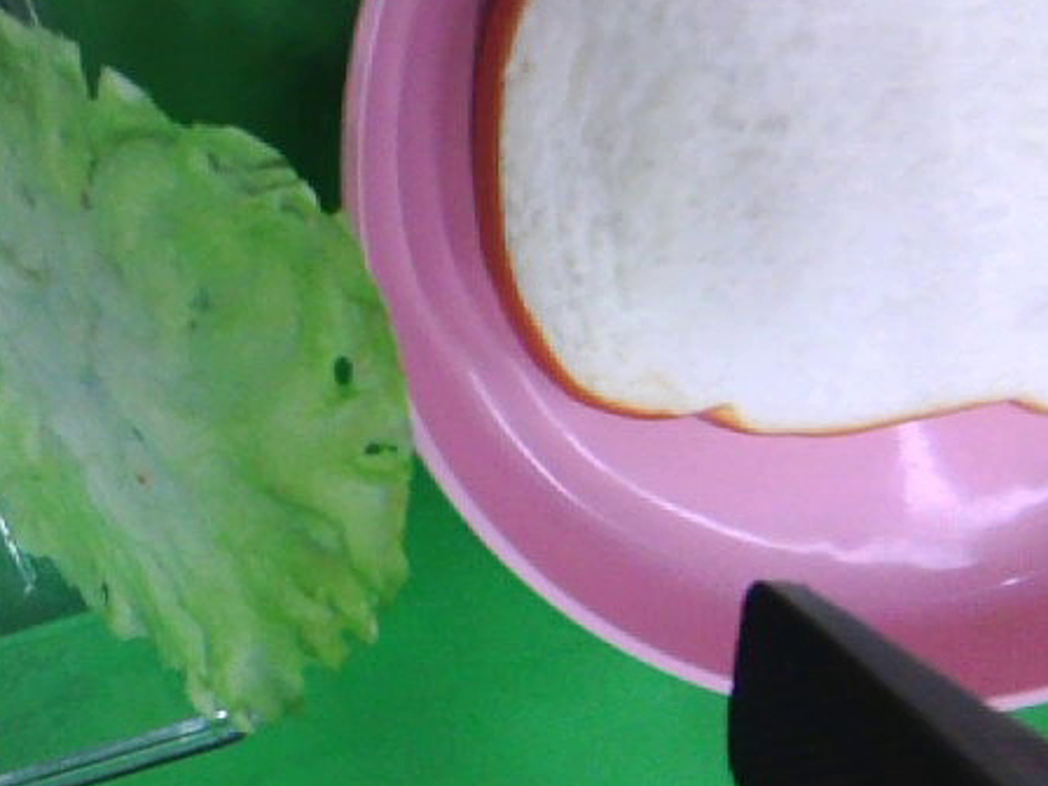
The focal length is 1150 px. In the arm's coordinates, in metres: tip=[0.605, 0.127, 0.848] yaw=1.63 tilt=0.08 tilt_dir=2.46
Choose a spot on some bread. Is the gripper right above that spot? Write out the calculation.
Bread: at (794, 101)
Going straight down, the gripper lands at: (336, 519)
Offset right in the picture ≈ 0.075 m
Offset up in the picture ≈ 0.054 m
Picture right, in the arm's axes = (cos(yaw), sin(yaw)) = (cos(1.63), sin(1.63)) = (-0.059, 0.998)
Picture up, in the arm's axes = (-sin(yaw), cos(yaw)) = (-0.998, -0.059)
Move = offset right × picture right + offset up × picture up = 0.075 × (-0.059, 0.998) + 0.054 × (-0.998, -0.059) = (-0.058, 0.072) m
New position = tip + move = (0.605, 0.127) + (-0.058, 0.072) = (0.547, 0.199) m
Distance to move = √((-0.058)² + 0.072²) = 0.092 m
Lined up (within 0.02 m)? 0.092 ≥ 0.02, so no
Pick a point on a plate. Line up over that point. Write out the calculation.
Plate: at (955, 529)
Going straight down, the gripper lands at: (336, 519)
Offset right in the picture ≈ 0.126 m
Offset up in the picture ≈ -0.030 m
Picture right, in the arm's axes = (cos(yaw), sin(yaw)) = (cos(1.63), sin(1.63)) = (-0.059, 0.998)
Picture up, in the arm's axes = (-sin(yaw), cos(yaw)) = (-0.998, -0.059)
Move = offset right × picture right + offset up × picture up = 0.126 × (-0.059, 0.998) + (-0.030) × (-0.998, -0.059) = (0.023, 0.128) m
New position = tip + move = (0.605, 0.127) + (0.023, 0.128) = (0.628, 0.255) m
Distance to move = √(0.023² + 0.128²) = 0.130 m
Lined up to begin with (within 0.02 m)? 0.130 ≥ 0.02, so no
